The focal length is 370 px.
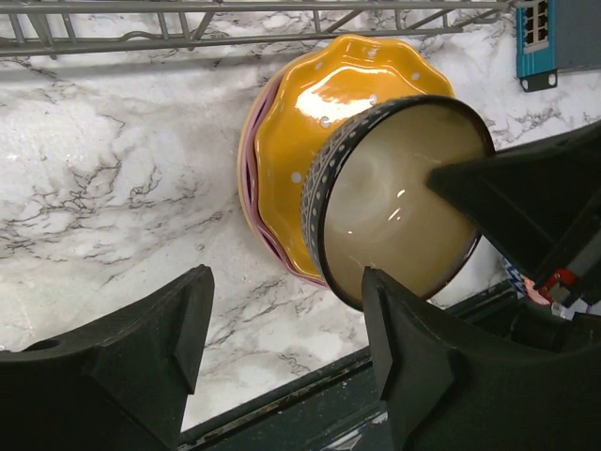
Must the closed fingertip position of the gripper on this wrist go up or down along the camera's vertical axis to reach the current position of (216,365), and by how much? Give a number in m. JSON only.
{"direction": "down", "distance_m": 0.097}

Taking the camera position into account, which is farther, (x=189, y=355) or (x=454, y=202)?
(x=454, y=202)

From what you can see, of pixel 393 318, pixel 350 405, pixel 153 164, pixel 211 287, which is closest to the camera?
pixel 393 318

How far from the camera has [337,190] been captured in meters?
0.218

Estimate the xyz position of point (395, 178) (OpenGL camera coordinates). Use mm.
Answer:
(56, 32, -224)

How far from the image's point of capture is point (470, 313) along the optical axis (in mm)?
464

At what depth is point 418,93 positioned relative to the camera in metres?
0.307

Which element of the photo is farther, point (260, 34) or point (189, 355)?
point (260, 34)

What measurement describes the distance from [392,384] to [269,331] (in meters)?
0.242

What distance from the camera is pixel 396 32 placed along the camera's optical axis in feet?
1.142

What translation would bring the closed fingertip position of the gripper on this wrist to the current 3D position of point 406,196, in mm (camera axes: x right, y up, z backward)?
(70, 39, -79)

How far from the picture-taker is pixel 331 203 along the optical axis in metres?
0.218

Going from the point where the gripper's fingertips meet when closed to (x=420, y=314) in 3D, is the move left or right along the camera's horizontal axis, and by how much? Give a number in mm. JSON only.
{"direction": "right", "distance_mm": 36}

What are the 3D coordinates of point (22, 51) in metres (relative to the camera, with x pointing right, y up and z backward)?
(-0.173, 0.110, -0.224)

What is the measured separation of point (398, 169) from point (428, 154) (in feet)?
0.066

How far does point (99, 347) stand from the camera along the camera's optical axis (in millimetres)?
70

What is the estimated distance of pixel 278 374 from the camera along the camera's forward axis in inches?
13.52

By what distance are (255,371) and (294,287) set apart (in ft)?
0.274

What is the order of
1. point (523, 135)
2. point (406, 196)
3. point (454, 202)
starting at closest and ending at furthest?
point (454, 202)
point (406, 196)
point (523, 135)

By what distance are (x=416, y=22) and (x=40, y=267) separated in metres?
0.390

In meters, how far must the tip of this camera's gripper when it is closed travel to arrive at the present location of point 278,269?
0.181

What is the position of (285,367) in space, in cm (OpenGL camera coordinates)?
(-1.8, -13.0, -34.6)

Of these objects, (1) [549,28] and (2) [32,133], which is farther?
(1) [549,28]

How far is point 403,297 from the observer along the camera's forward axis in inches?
4.18

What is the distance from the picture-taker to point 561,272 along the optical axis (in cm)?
15.9

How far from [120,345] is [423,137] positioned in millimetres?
174

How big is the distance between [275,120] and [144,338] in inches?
7.79
